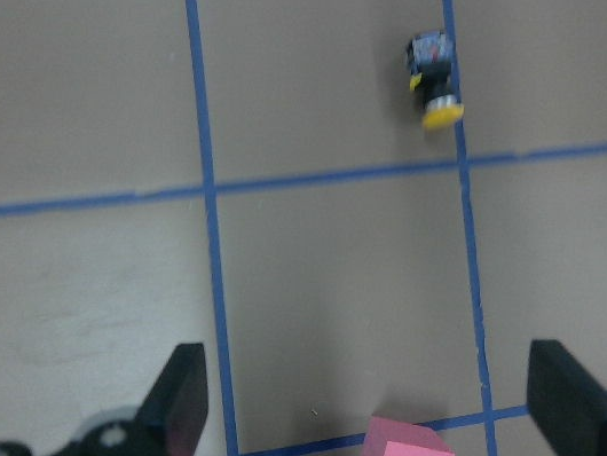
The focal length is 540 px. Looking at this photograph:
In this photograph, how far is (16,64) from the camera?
45.9 centimetres

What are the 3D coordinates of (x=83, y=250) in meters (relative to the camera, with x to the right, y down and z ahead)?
(-0.187, 0.019, 0.463)

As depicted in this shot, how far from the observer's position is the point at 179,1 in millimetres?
473

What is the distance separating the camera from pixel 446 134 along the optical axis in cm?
49.8

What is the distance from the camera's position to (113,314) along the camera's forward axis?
1.526 feet

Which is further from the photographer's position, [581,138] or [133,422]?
[581,138]

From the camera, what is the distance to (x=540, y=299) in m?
0.506

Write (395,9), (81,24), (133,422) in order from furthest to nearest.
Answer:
(395,9) > (81,24) > (133,422)

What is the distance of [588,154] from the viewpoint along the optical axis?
1.684 ft

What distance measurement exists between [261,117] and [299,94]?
40 millimetres

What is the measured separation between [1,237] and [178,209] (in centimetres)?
14.5

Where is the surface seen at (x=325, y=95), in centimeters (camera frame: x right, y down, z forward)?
(2.0, -12.1, 48.7)

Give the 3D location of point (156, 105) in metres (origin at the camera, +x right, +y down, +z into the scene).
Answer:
(-0.128, -0.106, 0.470)

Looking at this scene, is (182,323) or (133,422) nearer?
(133,422)

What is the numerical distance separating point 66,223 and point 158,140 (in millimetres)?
104

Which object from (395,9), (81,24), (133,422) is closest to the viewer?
(133,422)

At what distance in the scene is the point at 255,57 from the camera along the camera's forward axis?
1.575ft

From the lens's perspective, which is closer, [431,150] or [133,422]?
[133,422]

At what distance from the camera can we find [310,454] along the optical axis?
48.1 centimetres

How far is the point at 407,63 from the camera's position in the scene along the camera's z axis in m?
0.492

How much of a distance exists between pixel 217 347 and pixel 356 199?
18.0cm

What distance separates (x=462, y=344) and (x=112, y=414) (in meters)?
0.315

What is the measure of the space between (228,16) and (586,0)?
353 millimetres
